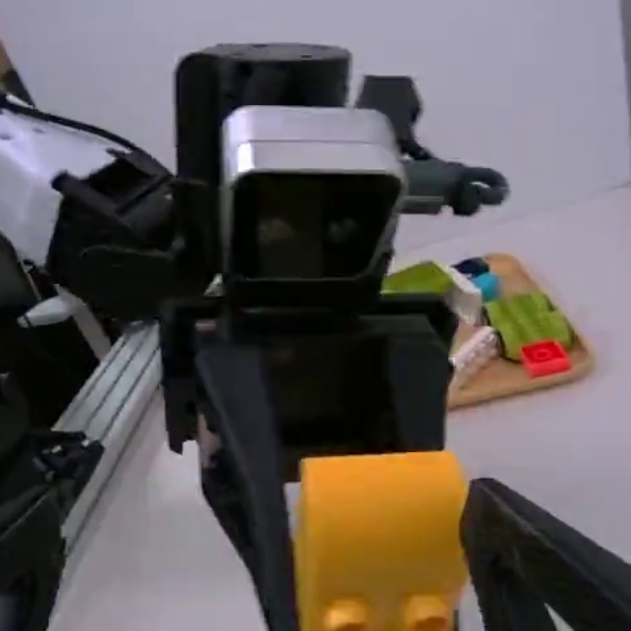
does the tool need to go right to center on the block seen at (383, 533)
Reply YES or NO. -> YES.
